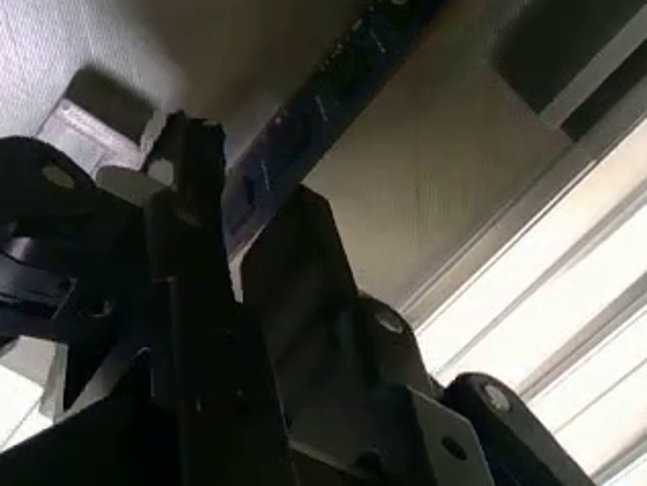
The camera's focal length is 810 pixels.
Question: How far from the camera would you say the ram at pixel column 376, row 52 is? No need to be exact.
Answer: Around 14 cm.

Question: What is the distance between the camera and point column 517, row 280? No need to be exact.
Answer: Around 20 cm.

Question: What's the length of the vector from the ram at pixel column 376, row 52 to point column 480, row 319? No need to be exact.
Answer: Around 9 cm.

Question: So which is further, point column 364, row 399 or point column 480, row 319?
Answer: Point column 480, row 319.

